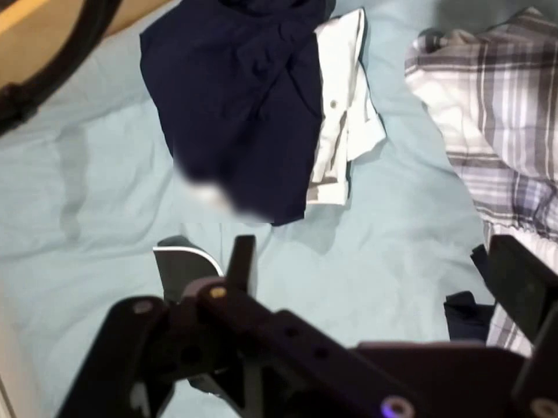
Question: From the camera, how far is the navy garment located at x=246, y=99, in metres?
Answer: about 0.451 metres

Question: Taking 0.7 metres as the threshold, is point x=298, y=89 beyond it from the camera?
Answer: no

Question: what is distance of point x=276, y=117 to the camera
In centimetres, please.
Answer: about 45.7 centimetres

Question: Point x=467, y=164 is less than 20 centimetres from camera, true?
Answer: no

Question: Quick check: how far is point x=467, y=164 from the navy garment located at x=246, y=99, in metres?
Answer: about 0.233 metres

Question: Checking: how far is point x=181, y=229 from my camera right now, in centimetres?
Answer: about 66.5 centimetres

